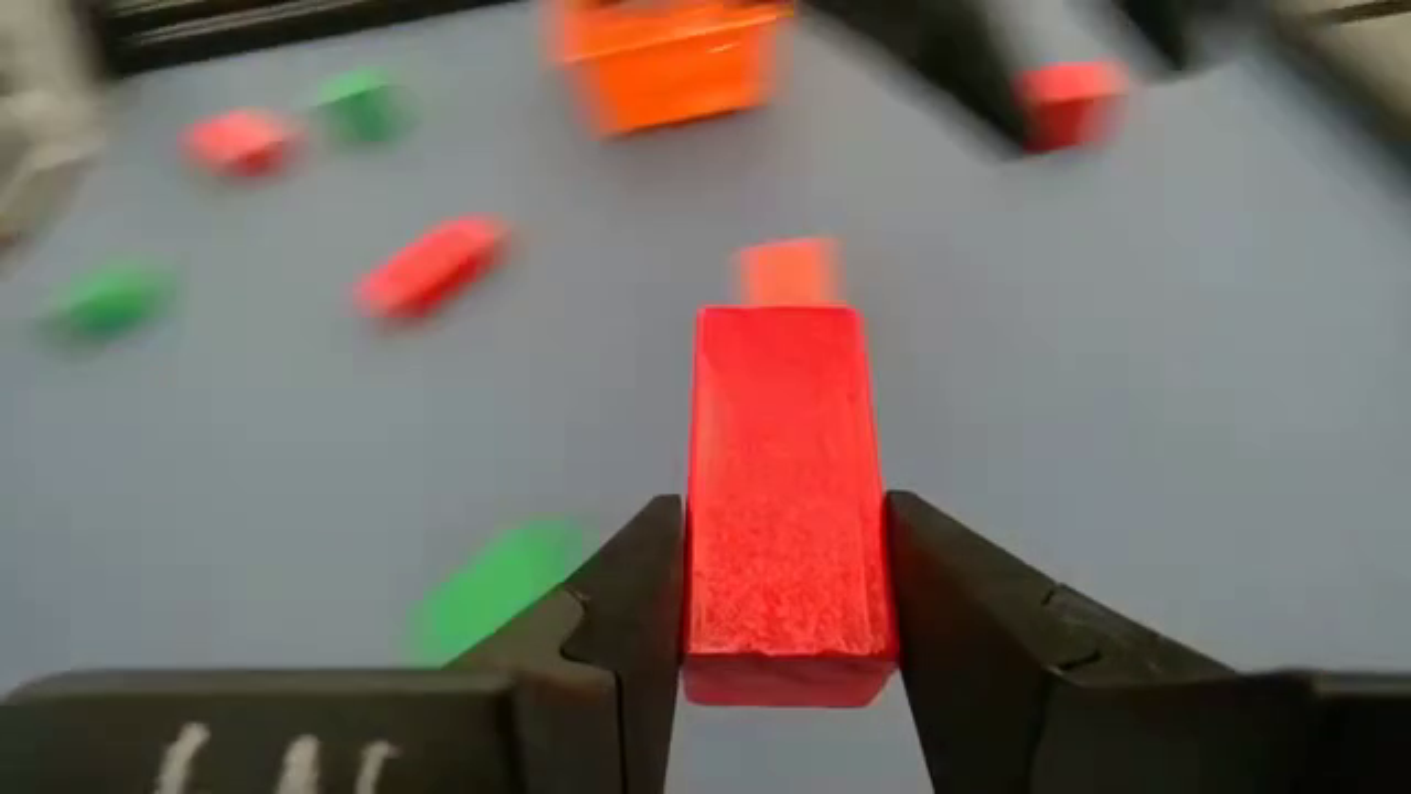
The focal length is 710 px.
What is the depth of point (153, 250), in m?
0.41
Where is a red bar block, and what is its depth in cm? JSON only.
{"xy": [785, 497], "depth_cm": 9.7}
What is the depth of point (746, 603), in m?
0.09
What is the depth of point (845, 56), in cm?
43.1
